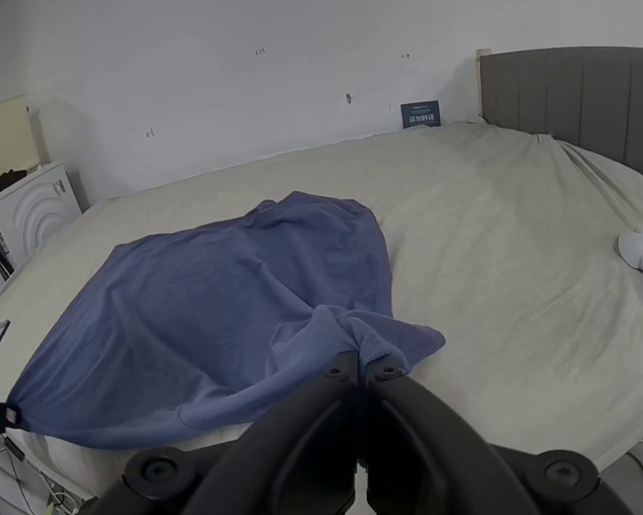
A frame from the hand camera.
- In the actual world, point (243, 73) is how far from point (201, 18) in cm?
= 35.3
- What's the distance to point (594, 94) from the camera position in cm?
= 37.9
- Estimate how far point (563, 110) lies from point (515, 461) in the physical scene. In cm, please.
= 86.5
